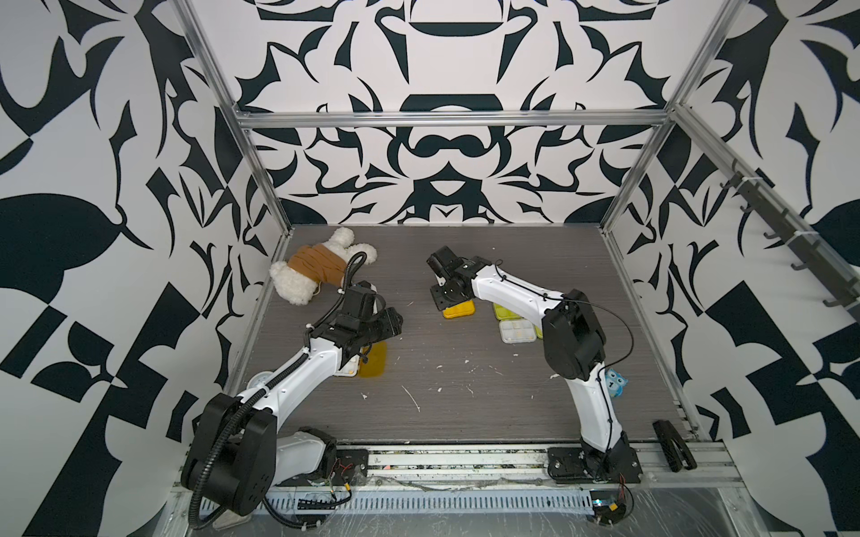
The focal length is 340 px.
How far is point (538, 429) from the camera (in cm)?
81.6
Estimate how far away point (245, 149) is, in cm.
100.6
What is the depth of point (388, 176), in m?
1.118
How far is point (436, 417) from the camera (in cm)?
83.2
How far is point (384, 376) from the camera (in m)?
0.885
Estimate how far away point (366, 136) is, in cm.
100.8
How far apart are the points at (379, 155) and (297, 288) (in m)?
0.474
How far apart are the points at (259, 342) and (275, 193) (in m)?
0.502
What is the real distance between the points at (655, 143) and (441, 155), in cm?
63.1
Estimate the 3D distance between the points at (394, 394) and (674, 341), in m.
0.786
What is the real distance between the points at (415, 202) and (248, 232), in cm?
53.9
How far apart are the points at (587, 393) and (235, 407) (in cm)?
54.8
